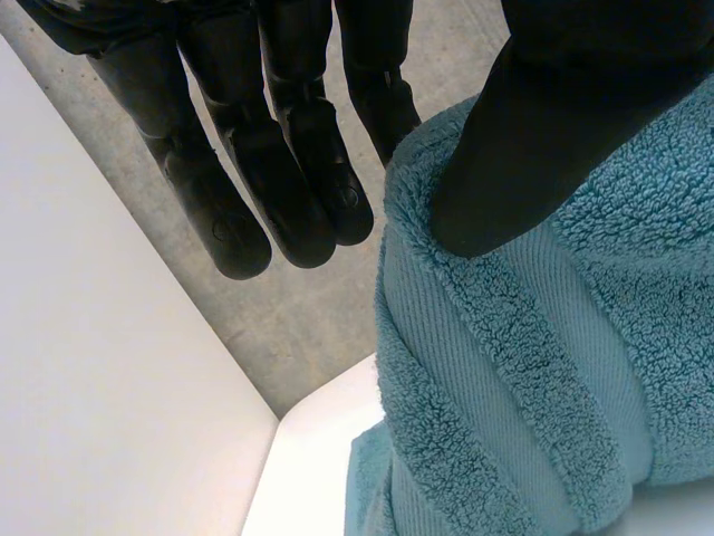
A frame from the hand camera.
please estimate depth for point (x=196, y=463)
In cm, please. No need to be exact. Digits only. 43
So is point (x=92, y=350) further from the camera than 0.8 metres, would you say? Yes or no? no
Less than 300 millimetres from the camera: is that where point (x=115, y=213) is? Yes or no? no
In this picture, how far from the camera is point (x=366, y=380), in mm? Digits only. 576
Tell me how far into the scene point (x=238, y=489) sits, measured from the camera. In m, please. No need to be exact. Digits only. 0.46
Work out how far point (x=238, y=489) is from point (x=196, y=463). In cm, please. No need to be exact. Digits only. 6
